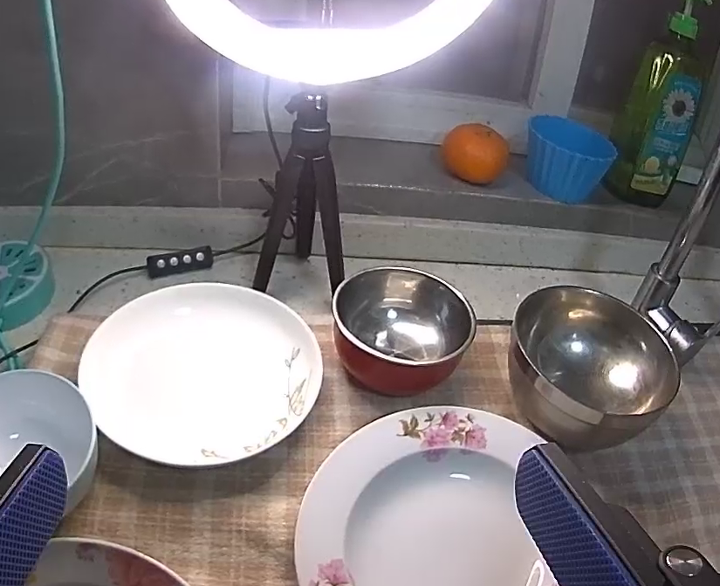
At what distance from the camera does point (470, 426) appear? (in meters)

Estimated at 0.365 meters.

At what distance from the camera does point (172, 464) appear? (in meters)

Estimated at 0.305 meters.

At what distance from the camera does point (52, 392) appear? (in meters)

Estimated at 0.304 meters.

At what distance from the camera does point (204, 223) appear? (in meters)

Estimated at 0.547 meters.

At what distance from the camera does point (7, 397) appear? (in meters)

Estimated at 0.295 meters.

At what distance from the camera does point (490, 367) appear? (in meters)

Estimated at 0.451 meters.

